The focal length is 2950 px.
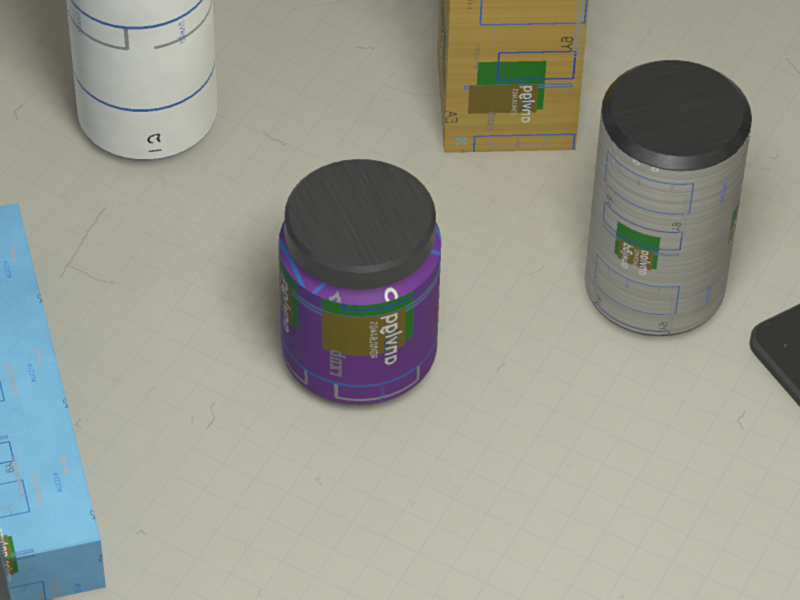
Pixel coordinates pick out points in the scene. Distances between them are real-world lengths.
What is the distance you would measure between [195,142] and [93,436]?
0.580ft

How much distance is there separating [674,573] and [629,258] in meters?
0.145

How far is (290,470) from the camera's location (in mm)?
1312

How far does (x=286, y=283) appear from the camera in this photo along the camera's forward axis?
50.95 inches

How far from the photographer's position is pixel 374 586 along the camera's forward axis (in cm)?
127.3

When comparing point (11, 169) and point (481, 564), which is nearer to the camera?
point (481, 564)

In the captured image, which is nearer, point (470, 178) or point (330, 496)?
point (330, 496)

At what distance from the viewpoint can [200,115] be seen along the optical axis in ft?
4.649

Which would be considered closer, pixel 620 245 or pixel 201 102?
pixel 620 245

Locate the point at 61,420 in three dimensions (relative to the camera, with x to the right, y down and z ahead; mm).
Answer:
(-147, 52, 1281)

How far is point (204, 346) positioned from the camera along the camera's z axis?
1356 mm

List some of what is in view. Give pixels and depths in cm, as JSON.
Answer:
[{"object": "jar", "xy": [359, 281], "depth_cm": 126.7}]

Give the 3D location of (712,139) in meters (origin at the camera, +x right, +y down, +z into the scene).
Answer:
(0.135, -0.069, 1.277)

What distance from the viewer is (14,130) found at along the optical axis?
1.440m

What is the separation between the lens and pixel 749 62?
147.8 cm

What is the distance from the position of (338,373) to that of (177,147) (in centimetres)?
17.1

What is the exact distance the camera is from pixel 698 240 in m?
1.311

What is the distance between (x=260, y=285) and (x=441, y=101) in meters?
0.141
